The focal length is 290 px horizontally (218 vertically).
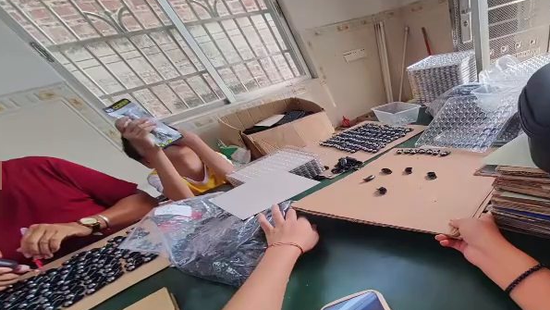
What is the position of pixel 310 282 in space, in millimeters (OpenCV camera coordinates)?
(39, 239, 383)

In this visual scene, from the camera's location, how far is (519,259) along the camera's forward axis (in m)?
0.205

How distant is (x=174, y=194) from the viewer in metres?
0.850

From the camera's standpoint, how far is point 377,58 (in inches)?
107.84

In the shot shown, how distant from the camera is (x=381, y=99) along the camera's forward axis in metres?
2.863

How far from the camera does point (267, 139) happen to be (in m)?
1.871

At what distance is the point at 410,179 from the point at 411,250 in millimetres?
208

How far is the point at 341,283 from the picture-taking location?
355 millimetres

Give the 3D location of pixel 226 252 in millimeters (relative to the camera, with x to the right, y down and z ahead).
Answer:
(-78, 194, 455)

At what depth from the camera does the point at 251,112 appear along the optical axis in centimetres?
222.5

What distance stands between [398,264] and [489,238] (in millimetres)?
148

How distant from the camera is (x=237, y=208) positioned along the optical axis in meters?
0.585

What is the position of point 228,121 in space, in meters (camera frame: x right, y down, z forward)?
(-0.277, -0.265, 2.245)

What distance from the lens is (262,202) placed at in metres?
0.574
